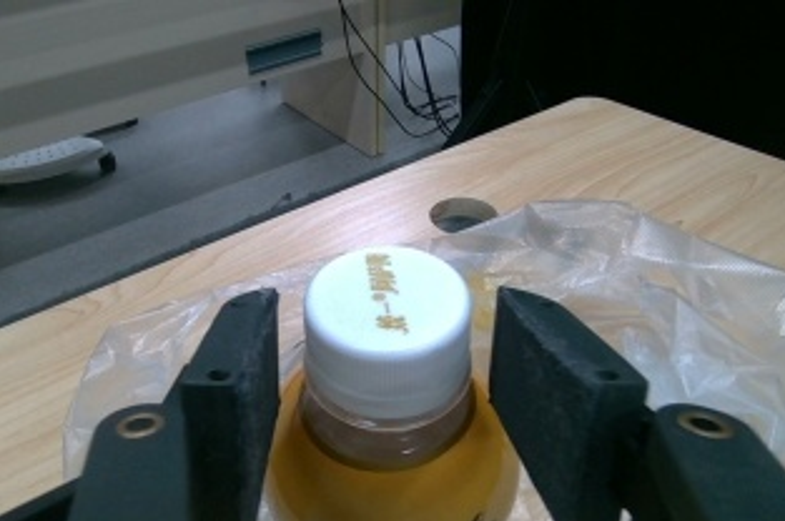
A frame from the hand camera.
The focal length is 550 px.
I'm curious how wide the white cap is.
Options: 3.7 cm | 2.3 cm

2.3 cm

